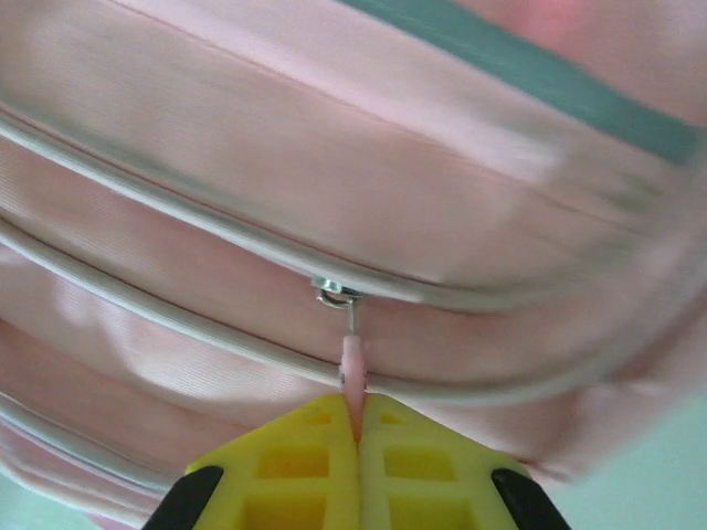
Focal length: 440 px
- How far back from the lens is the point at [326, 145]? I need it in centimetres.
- roughly 10.2 cm
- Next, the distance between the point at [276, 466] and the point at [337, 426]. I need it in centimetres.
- roughly 1.2 cm
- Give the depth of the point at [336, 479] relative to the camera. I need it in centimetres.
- roughly 6.1 cm
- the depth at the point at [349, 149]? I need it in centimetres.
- roughly 10.3 cm
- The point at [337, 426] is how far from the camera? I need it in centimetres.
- roughly 7.7 cm
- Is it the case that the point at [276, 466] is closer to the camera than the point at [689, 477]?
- yes
